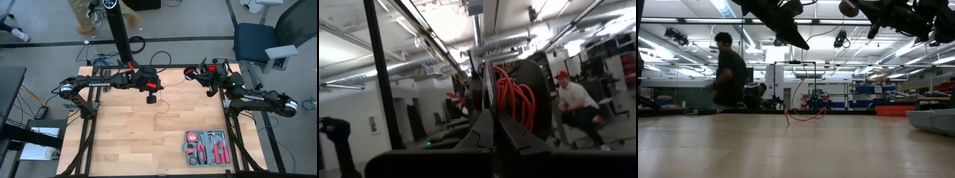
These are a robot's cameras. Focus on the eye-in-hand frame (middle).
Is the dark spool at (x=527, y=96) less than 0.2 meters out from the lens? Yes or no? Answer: yes
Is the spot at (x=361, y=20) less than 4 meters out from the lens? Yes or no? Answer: yes
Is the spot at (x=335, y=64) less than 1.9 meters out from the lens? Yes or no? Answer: no
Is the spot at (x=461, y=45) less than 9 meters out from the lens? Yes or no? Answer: yes
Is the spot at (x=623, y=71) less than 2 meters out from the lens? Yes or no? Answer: no
